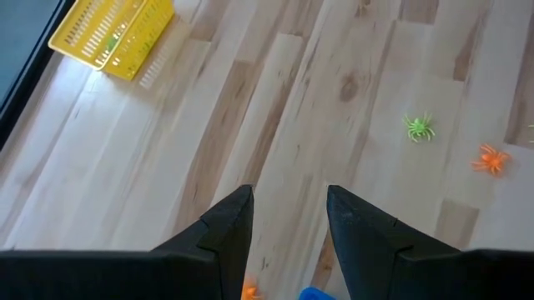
Prompt: Where does the light green spider trinket at (x=420, y=130) sit laterally compared with the fingertips?
Response: Roughly 14.6cm to the right.

Prompt: Where does the yellow basket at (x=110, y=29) sit laterally compared with the fingertips?
Response: Roughly 25.3cm to the left.

Prompt: on the wrist cam picture how far up or down is the yellow basket from where the fingers aim
Response: About 9.2cm up.

